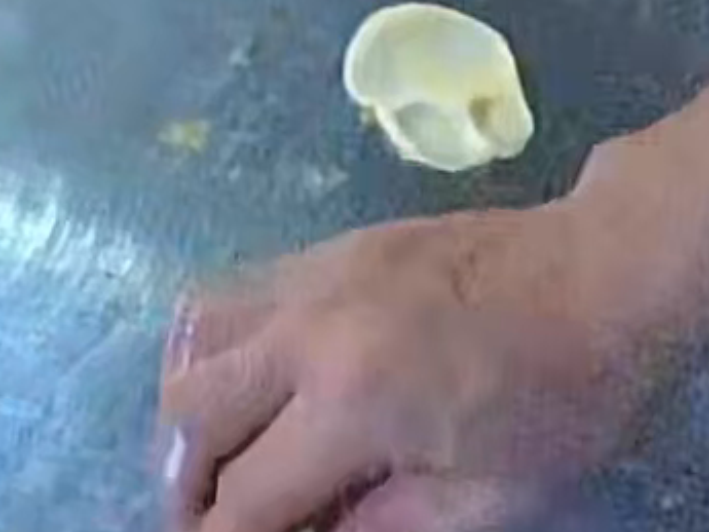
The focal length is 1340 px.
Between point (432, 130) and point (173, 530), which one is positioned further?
point (432, 130)

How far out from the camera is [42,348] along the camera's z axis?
1.365 ft

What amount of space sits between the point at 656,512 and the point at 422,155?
14.1 cm

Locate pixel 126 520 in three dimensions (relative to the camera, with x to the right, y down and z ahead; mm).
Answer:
(-67, 75, 392)

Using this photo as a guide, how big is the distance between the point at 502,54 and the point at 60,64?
155 mm

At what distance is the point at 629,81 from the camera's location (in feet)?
1.54

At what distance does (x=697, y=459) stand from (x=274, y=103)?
7.19 inches

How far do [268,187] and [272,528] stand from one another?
133 millimetres

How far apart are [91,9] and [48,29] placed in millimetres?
18

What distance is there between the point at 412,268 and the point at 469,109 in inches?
5.12

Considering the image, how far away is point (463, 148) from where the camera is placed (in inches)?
17.80

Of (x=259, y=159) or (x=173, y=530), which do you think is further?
(x=259, y=159)

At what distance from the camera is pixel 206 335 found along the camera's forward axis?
35.1cm

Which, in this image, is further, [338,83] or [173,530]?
[338,83]

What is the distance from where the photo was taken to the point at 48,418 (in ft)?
1.34

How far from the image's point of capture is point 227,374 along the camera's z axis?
348mm

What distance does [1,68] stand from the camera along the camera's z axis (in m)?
0.47

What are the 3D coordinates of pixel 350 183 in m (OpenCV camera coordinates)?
(-0.001, -0.027, 0.445)

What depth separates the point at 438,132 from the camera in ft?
1.49

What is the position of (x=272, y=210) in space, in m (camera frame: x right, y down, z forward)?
(-0.027, -0.018, 0.441)

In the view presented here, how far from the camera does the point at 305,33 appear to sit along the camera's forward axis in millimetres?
476
